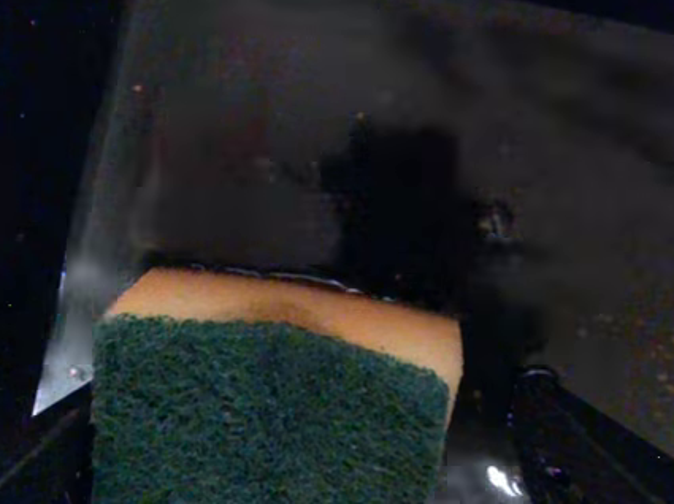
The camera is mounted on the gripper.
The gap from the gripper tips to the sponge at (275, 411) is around 0.02 m.
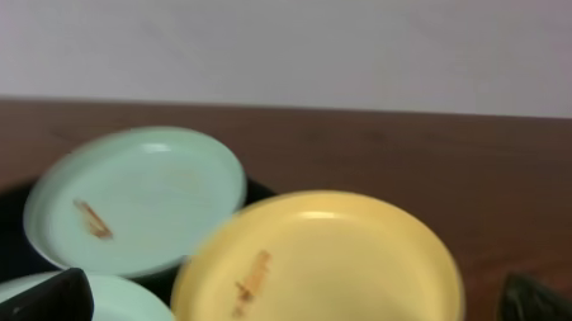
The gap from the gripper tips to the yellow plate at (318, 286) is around 0.21 m.
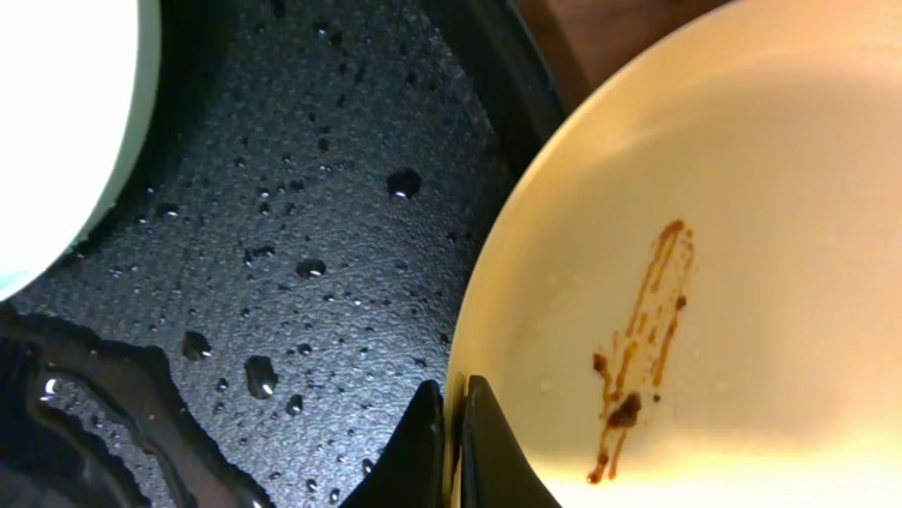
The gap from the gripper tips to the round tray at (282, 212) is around 0.08 m.
